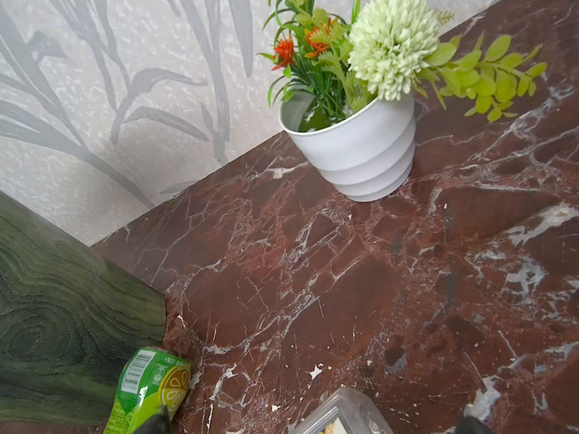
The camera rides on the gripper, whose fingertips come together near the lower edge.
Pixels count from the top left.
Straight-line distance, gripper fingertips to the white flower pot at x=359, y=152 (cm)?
Estimated at 23.1 cm.
